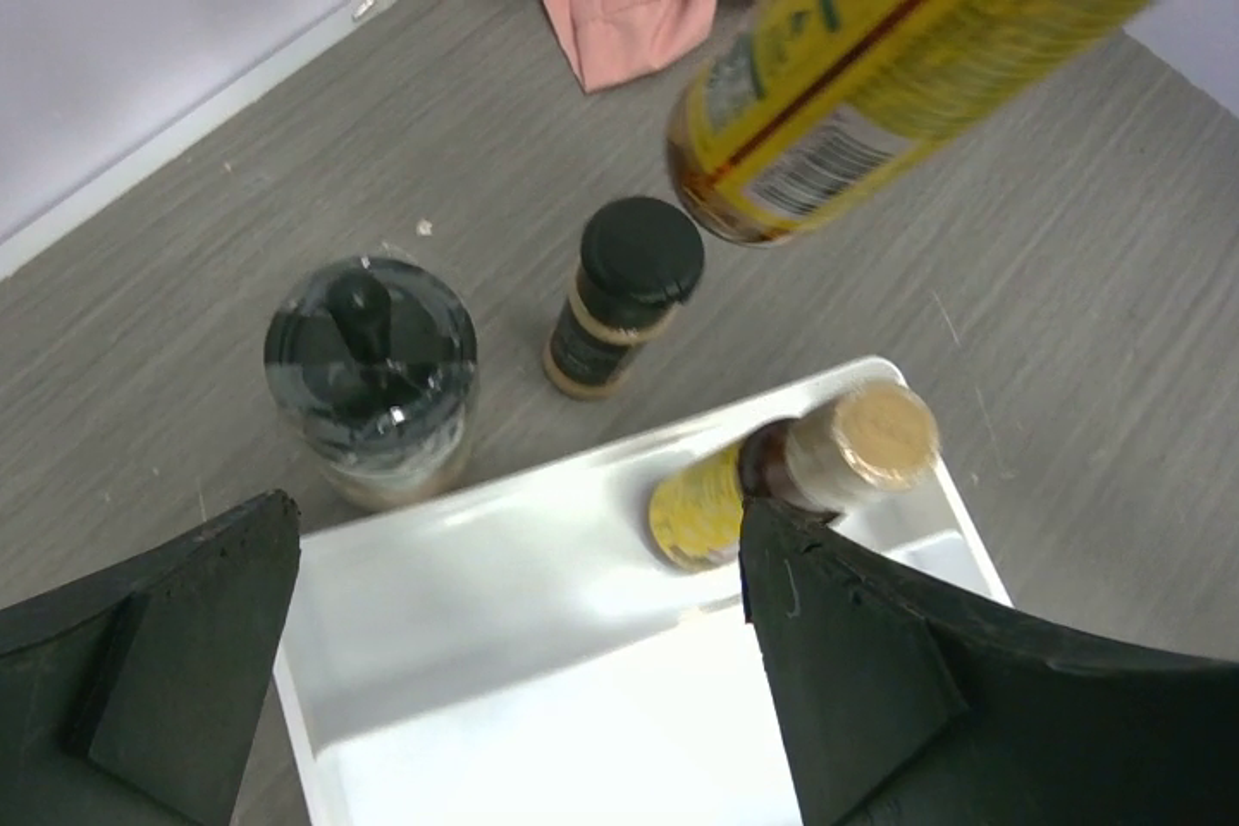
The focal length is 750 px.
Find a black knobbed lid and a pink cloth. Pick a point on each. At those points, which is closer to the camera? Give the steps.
Black knobbed lid: pixel (370, 353), depth ≈ 20.2 cm
Pink cloth: pixel (623, 38), depth ≈ 37.7 cm
Comparison: 20.2 < 37.7
Closer to the camera: black knobbed lid
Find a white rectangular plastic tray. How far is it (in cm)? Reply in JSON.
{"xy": [522, 684], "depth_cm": 29.3}
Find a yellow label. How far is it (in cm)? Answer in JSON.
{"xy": [694, 511], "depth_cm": 26.0}
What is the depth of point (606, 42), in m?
0.378
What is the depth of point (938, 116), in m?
0.119
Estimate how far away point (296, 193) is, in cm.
34.8
